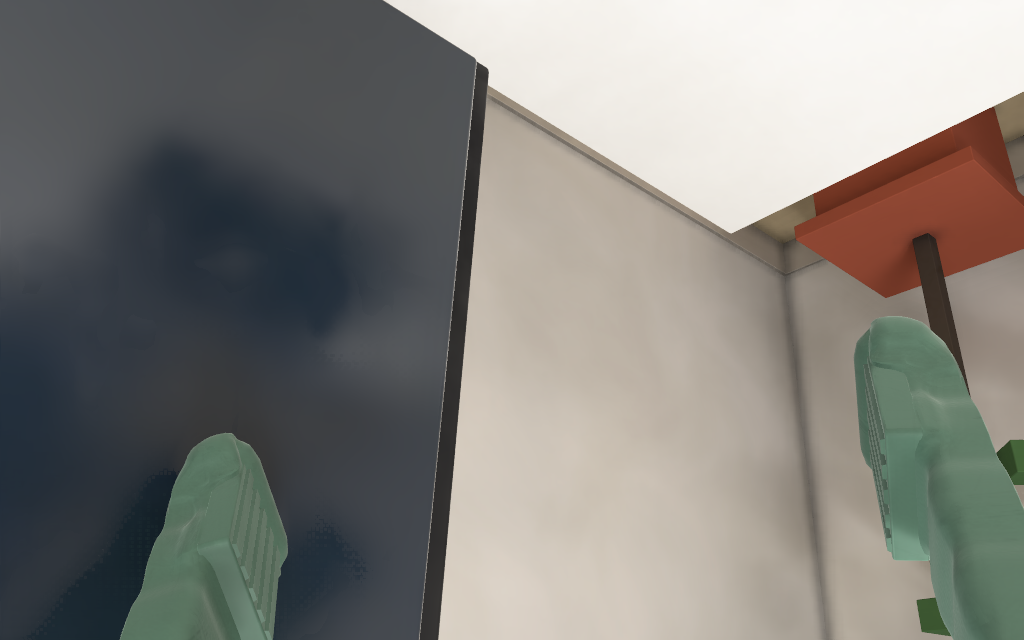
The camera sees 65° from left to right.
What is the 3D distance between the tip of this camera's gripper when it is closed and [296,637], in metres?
0.076

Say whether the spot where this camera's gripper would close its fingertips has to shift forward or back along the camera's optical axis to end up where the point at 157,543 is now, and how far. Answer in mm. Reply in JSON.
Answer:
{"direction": "back", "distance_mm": 29}

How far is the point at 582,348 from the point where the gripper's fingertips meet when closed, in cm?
129.0

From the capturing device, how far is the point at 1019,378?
4.984ft

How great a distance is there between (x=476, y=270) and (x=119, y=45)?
1147 millimetres

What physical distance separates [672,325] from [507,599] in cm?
70.9

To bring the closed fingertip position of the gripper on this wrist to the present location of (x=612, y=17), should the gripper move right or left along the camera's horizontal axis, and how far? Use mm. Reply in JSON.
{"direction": "right", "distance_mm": 55}

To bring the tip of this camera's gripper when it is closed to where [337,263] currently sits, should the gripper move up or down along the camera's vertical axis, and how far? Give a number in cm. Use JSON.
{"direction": "up", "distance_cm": 4.2}

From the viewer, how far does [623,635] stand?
4.253ft

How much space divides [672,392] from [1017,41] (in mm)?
1115

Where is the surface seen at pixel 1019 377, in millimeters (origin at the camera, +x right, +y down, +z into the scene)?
(955, 108, 1520)

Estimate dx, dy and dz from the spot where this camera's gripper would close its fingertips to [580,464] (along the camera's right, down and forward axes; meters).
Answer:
(0.106, 0.217, 1.186)

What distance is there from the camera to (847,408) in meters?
1.777

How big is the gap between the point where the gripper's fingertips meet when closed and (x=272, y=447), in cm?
7.2

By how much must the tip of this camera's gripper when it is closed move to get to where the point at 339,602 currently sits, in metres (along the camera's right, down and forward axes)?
(-0.051, 0.042, 0.022)

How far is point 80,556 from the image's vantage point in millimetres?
165

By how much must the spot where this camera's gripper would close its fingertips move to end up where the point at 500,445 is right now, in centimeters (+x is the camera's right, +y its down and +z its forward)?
(-2.7, 17.0, 108.8)

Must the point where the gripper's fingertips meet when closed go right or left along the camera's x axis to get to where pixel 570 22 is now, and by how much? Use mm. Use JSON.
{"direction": "right", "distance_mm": 29}

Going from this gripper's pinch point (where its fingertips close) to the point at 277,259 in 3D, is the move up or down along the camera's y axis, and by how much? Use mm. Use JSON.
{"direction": "up", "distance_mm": 43}

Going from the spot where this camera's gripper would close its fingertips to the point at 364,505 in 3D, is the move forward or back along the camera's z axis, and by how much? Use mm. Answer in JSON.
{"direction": "forward", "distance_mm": 35}
